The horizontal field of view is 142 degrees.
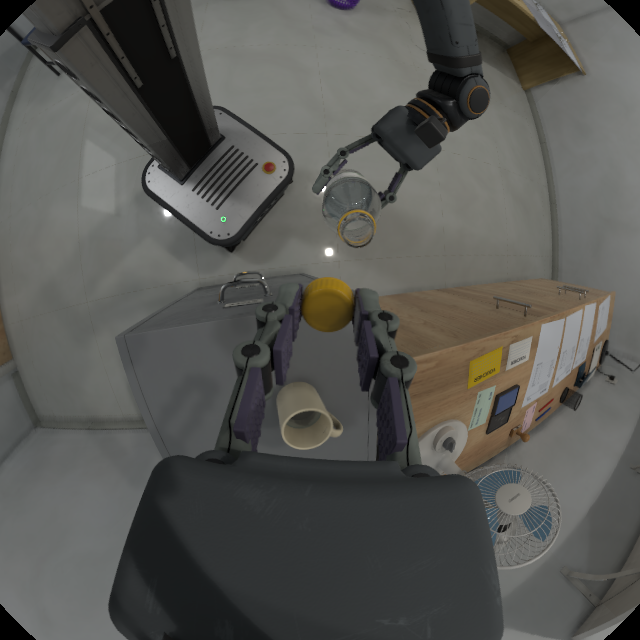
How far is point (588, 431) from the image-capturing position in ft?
1.960

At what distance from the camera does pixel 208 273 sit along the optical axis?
1011 mm

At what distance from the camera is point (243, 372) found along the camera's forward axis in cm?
8.8

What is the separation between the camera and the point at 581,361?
2.570ft

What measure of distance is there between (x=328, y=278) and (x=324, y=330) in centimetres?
3.1

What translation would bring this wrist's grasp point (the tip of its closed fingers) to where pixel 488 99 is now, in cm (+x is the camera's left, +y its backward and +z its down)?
(-20.1, -4.2, -26.7)

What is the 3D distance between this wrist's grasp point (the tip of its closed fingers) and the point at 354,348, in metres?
0.325

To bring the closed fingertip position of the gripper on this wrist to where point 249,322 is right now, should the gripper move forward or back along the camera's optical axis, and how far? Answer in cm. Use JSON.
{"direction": "forward", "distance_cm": 25.9}

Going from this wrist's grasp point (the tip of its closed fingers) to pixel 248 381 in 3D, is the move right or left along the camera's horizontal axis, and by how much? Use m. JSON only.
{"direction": "left", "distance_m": 0.028}

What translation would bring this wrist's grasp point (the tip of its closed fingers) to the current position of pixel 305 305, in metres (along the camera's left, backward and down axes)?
(0.012, -0.003, -0.007)

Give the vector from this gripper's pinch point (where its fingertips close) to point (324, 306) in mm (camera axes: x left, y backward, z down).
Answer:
(1, -3, -7)

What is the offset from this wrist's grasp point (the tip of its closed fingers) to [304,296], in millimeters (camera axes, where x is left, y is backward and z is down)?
(12, -3, -12)

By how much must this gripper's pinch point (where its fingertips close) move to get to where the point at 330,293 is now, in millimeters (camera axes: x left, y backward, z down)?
(-2, 2, -14)

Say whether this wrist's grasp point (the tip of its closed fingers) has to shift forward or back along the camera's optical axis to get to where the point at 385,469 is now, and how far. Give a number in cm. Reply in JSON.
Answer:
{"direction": "back", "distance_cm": 8.9}

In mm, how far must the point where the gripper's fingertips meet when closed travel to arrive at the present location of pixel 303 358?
305

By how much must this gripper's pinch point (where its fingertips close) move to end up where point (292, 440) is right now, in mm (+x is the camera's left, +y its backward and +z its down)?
(47, -236, 191)

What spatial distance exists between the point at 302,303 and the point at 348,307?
26 mm

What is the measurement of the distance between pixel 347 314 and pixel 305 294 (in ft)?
0.086

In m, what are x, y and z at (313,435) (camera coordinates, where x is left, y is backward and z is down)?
(0.011, -0.397, 0.191)

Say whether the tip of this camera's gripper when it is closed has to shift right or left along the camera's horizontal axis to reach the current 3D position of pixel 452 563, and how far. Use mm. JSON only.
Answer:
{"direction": "right", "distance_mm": 20}
